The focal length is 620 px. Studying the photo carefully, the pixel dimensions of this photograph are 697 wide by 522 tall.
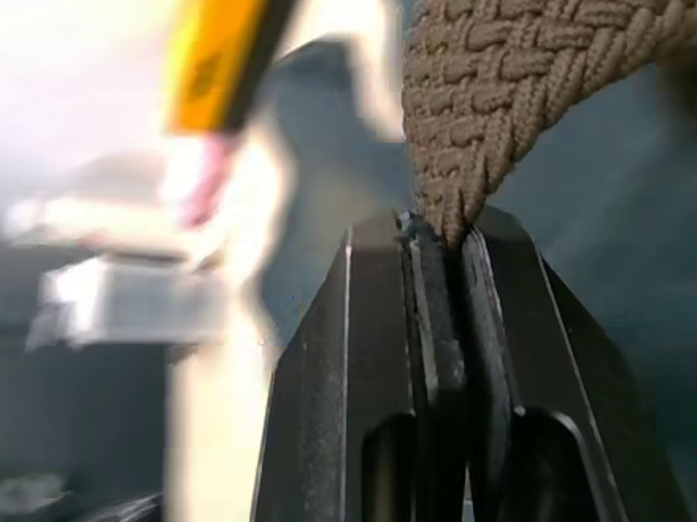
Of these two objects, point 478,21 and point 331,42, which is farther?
point 331,42

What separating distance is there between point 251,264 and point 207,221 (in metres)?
0.20

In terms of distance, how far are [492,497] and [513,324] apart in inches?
0.69

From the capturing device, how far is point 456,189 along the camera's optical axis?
7.7 cm

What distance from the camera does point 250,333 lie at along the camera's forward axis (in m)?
0.62

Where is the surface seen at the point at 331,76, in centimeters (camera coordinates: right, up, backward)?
(-1.3, 14.1, -46.6)

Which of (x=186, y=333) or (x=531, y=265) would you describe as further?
(x=186, y=333)

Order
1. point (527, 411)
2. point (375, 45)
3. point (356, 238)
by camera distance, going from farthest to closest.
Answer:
point (375, 45) → point (356, 238) → point (527, 411)

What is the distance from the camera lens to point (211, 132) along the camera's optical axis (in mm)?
665

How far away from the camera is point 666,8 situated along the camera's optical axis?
7.7cm

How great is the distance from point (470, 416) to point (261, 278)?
0.54m

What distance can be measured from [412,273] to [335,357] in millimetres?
15

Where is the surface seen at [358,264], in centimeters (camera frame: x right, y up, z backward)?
(0.1, 0.0, -7.3)

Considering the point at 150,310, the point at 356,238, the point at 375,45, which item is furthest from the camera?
the point at 150,310

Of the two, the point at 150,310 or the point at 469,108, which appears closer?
the point at 469,108

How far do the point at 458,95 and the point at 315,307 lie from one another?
34 mm

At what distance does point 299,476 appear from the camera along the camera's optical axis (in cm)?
5.8

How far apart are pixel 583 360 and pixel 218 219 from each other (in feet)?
2.38

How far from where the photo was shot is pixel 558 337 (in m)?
0.06

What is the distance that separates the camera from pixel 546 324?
0.06m

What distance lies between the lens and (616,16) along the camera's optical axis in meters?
0.08

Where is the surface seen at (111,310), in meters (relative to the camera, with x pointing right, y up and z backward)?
(-0.213, -0.043, -0.582)

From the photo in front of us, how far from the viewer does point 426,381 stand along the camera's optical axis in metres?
0.06
